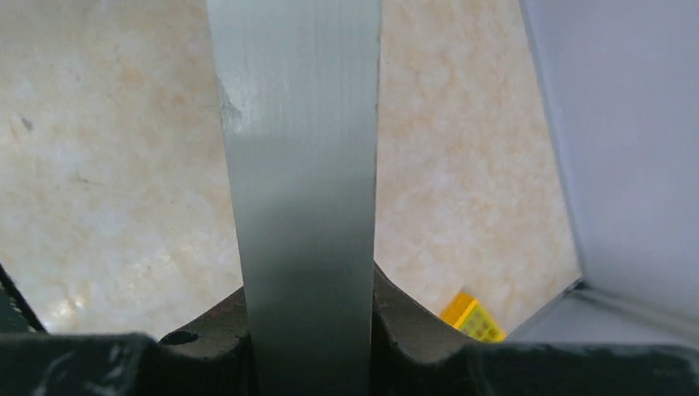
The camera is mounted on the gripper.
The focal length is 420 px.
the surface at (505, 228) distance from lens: 25.8 inches
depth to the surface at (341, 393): 3.4 inches
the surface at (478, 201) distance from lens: 24.5 inches
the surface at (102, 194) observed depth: 15.7 inches
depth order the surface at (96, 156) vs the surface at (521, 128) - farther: the surface at (521, 128)
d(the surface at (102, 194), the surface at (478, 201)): 19.0 inches
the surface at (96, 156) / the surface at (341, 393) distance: 15.6 inches
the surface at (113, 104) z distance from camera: 15.4 inches
